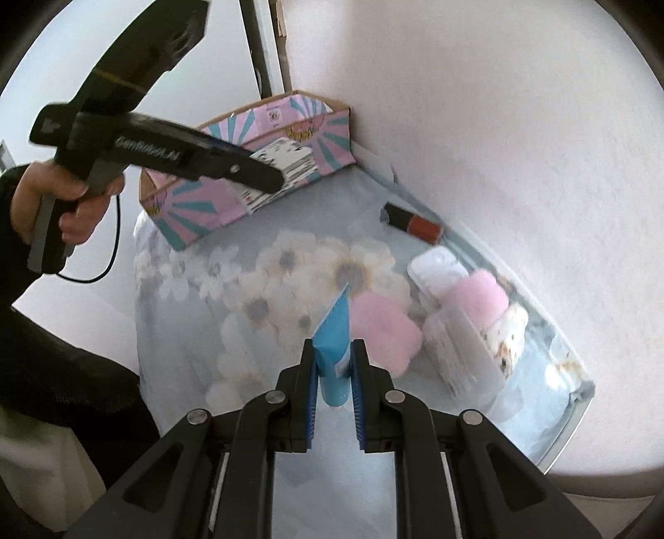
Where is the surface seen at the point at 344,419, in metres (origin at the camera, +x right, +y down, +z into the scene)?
(0.011, 0.128, 0.204)

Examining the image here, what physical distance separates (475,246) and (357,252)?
14.4cm

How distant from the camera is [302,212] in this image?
13.39 inches

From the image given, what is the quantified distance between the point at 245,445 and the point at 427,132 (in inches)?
12.83

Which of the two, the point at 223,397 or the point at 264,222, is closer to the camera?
the point at 223,397

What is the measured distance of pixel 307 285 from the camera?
0.282 meters

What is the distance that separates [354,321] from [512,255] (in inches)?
7.32

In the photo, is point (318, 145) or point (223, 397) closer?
point (223, 397)

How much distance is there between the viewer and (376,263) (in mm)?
278

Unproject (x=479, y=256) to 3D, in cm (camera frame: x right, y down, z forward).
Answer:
(17.4, -2.4, 26.7)

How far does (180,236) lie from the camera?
11.91 inches

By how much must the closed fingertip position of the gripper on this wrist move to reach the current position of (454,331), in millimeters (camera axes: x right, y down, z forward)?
(102, 10, 66)

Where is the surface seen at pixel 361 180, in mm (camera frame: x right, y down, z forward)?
(45, -146, 369)

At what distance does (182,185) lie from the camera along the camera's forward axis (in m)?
0.258

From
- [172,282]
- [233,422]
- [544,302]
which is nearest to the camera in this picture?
[233,422]

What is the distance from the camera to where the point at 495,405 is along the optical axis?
0.621 feet

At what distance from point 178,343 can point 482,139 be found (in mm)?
388

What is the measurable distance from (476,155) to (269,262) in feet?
0.864

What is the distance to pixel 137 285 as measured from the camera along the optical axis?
289 millimetres

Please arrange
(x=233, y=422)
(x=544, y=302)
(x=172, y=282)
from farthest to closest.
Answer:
(x=172, y=282), (x=544, y=302), (x=233, y=422)

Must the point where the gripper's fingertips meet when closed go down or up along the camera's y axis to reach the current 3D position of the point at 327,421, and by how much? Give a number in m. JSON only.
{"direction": "down", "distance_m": 0.094}

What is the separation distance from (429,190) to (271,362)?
0.915ft

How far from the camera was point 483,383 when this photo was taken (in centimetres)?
17.9

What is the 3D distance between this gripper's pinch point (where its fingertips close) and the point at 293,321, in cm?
13.8

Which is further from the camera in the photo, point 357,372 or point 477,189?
point 477,189

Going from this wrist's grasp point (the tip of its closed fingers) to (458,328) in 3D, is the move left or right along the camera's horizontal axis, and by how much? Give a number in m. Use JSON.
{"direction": "right", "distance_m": 0.104}

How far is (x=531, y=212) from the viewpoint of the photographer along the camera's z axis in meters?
0.181
